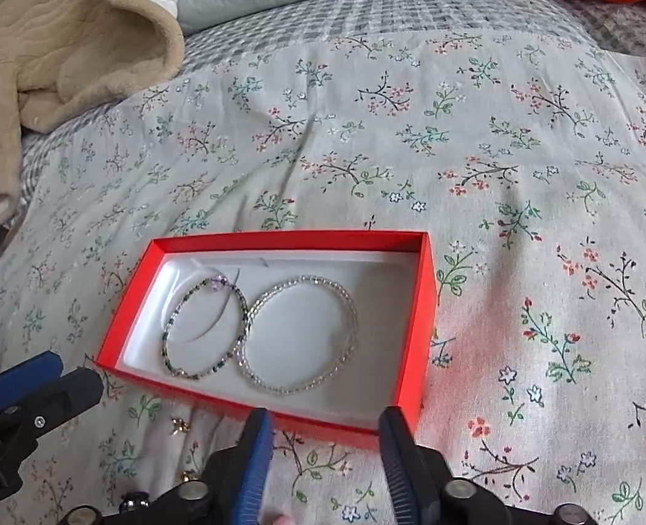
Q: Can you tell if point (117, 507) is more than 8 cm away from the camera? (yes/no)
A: Yes
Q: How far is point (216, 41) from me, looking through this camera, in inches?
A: 21.1
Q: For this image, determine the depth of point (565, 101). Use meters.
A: 0.283
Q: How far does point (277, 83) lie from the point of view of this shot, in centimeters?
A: 39.2
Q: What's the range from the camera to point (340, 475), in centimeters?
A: 16.8
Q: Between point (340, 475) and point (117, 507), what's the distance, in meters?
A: 0.160
